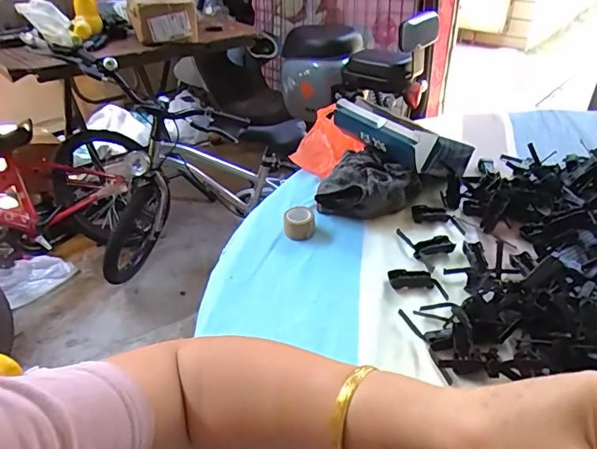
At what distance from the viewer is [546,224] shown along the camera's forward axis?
0.560 metres

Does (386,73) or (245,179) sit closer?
(245,179)

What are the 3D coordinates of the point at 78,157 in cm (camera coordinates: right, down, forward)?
(-119.0, -36.1, 250.9)

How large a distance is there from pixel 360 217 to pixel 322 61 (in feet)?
5.398

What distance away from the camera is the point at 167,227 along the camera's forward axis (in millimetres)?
2160

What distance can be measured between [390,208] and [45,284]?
5.380 ft

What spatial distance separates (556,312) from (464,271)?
10.4cm

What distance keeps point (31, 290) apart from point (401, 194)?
1674mm

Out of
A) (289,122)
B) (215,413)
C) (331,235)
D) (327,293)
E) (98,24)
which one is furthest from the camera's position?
(98,24)

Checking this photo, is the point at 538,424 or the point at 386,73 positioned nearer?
the point at 538,424

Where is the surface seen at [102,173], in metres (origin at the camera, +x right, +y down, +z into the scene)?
(-0.856, -0.222, 2.022)

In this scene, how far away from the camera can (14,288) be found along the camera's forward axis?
1.745 metres

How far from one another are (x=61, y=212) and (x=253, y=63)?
4.753 feet

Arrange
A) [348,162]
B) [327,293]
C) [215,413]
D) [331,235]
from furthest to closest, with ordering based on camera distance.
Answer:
[348,162], [331,235], [327,293], [215,413]

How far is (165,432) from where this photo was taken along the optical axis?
1.029ft

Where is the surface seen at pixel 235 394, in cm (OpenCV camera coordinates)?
(-4.1, 11.2, 30.4)

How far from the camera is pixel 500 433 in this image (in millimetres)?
209

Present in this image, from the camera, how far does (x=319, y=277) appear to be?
50.9 centimetres

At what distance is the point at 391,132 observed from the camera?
574 millimetres

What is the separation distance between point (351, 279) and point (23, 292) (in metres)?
1.682

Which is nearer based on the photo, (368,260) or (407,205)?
(368,260)

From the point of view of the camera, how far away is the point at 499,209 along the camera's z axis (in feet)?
1.848

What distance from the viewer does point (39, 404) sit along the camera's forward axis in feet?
0.781
